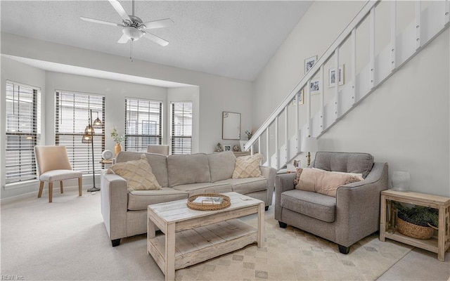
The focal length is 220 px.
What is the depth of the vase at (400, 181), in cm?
249.0
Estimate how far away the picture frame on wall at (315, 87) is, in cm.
469.9
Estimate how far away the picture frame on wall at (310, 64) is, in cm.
484.4
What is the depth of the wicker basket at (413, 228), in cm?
231.6
